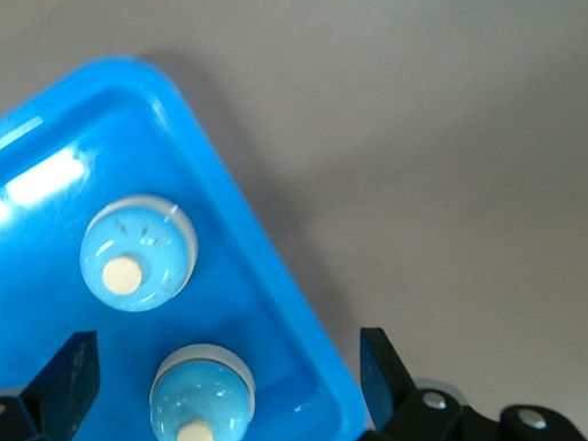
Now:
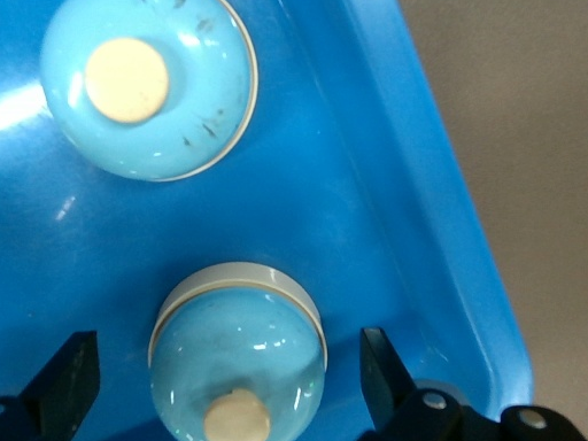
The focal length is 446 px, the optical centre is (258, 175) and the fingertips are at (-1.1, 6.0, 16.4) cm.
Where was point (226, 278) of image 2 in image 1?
[191, 355]
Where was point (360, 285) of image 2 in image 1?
[274, 352]
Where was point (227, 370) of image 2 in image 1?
[190, 410]
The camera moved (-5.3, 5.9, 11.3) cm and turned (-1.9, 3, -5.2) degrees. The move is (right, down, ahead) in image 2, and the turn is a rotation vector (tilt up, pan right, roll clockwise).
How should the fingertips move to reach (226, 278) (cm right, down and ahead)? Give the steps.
In image 1: (191, 355)
Lens distortion: small
Without the rotation = (191, 355) rotated by (1.9, -3, 5.2) degrees = (153, 332)
Shift in x = 153 - 226 = -73 px
Pixels from centre = 153 - 258 = -105 px
Depth = (focal length × move right - pixels from centre × move ahead) / shift = (446 × (-5.3) - (-105) × 11.3) / (-73) = (-2363.8 - (-1186.5)) / (-73) = -1177.3 / (-73) = 16.1 cm
Right of the camera = (x - centre x) × depth / focal length = (226 - 258) × 16.1 / 446 = -1.2 cm
Down from the camera = (y - centre y) × depth / focal length = (278 - 175) × 16.1 / 446 = 3.7 cm
Offset = (right, down, depth) - fingertips = (-1.2, 3.7, 16.1) - (-1.1, 6.0, 16.4) = (-0.1, -2.3, -0.3) cm
If I closed now, would that point be between the fingertips? no
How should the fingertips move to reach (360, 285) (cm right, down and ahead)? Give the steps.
In image 1: (274, 352)
Lens distortion: small
Without the rotation = (274, 352) rotated by (1.9, -3, 5.2) degrees = (235, 335)
Shift in x = 235 - 360 = -125 px
Pixels from centre = 235 - 258 = -23 px
Depth = (focal length × move right - pixels from centre × move ahead) / shift = (446 × (-5.3) - (-23) × 11.3) / (-125) = (-2363.8 - (-259.9)) / (-125) = -2103.9 / (-125) = 16.8 cm
Right of the camera = (x - centre x) × depth / focal length = (360 - 258) × 16.8 / 446 = 3.8 cm
Down from the camera = (y - centre y) × depth / focal length = (285 - 175) × 16.8 / 446 = 4.1 cm
Offset = (right, down, depth) - fingertips = (3.8, 4.1, 16.8) - (-1.1, 6.0, 16.4) = (4.9, -1.9, 0.4) cm
If I closed now, would that point be between the fingertips? maybe
